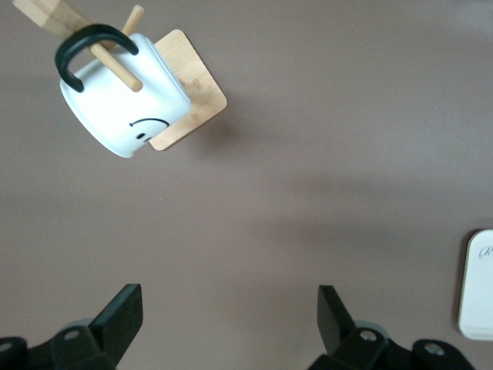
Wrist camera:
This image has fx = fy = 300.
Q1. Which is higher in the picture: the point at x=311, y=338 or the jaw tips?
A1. the jaw tips

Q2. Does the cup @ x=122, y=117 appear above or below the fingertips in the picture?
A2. above

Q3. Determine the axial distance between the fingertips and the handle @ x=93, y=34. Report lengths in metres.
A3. ~0.071 m

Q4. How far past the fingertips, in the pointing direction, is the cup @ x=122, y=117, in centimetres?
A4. ~10.6 cm

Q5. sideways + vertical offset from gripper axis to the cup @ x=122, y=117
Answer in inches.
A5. 4.0 in left, then 4.5 in up

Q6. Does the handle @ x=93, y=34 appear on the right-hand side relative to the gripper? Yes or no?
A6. no

